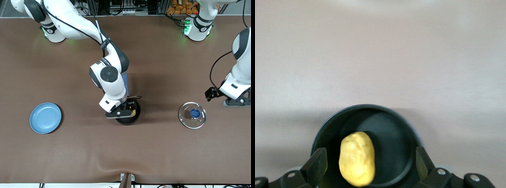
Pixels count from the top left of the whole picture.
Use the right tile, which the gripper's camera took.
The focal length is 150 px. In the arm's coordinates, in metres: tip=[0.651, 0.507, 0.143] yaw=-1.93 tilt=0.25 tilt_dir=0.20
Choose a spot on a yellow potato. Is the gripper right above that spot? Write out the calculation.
Yellow potato: pixel (357, 158)
Spot straight below the gripper: (384, 132)
Error right in the picture ~ -0.037 m
Error up in the picture ~ -0.033 m
Picture right, in the arm's axes = (cos(yaw), sin(yaw)) = (cos(-1.93), sin(-1.93)) = (-0.352, -0.936)
Picture up, in the arm's axes = (-sin(yaw), cos(yaw)) = (0.936, -0.352)
Move = error right * picture right + error up * picture up = -0.037 * (-0.352, -0.936) + (-0.033) * (0.936, -0.352) = (-0.018, 0.046) m
New position = tip + move = (0.651, 0.507) + (-0.018, 0.046) = (0.633, 0.553) m
Length of the move = sqrt((-0.018)**2 + 0.046**2) = 0.049 m
Lined up (within 0.02 m)? 0.049 >= 0.02, so no
